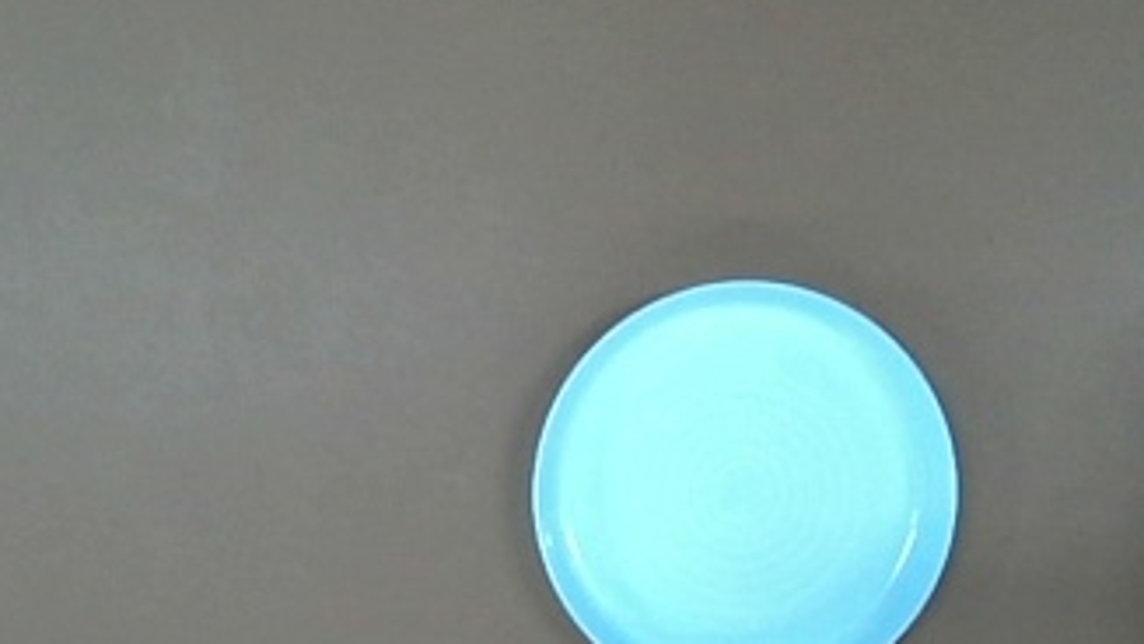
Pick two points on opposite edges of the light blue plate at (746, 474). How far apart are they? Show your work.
Real size ~ 18.6 cm
Opposite edges: (556, 399), (932, 587)
Apparent size = sqrt((932 - 556)**2 + (587 - 399)**2) = 420 px
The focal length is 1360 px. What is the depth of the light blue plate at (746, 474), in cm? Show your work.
Depth = focal length * real size / apparent size = 1360 * 18.6 / 420 = 60.2 cm
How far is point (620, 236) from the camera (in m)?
0.604
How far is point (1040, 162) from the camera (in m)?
0.605
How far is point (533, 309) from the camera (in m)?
0.606
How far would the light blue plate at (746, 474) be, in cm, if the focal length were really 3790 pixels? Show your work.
Depth = focal length * real size / apparent size = 3790 * 18.6 / 420 = 167.8 cm
